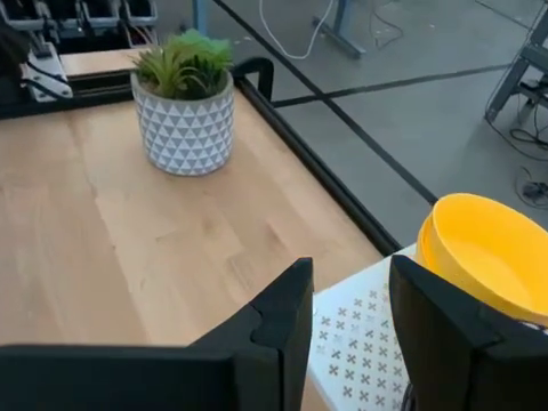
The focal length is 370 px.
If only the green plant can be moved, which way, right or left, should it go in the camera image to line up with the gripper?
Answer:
Right
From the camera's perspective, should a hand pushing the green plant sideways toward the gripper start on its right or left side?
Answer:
Left
